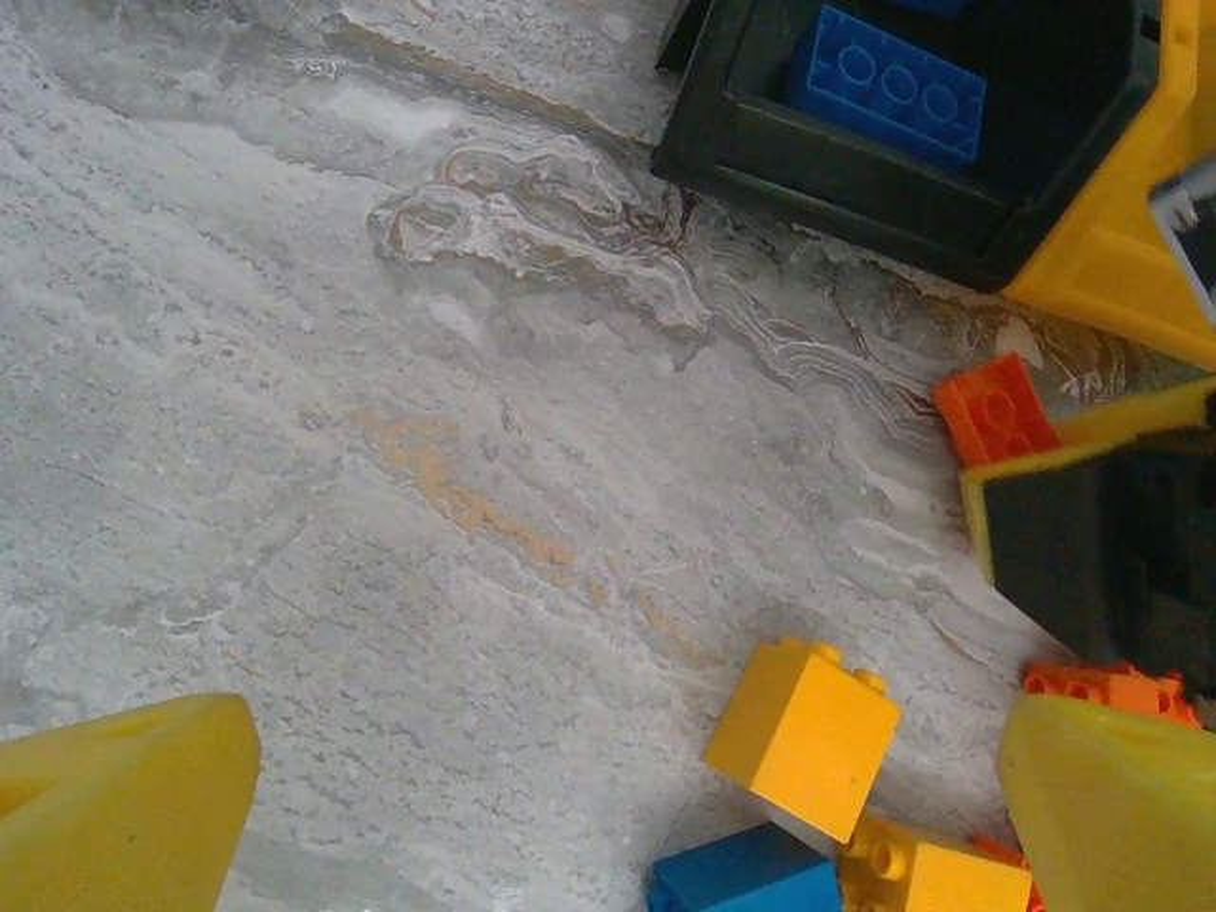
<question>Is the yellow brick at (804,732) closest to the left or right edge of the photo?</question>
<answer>right</answer>
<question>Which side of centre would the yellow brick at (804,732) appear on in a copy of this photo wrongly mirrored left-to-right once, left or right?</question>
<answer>left</answer>
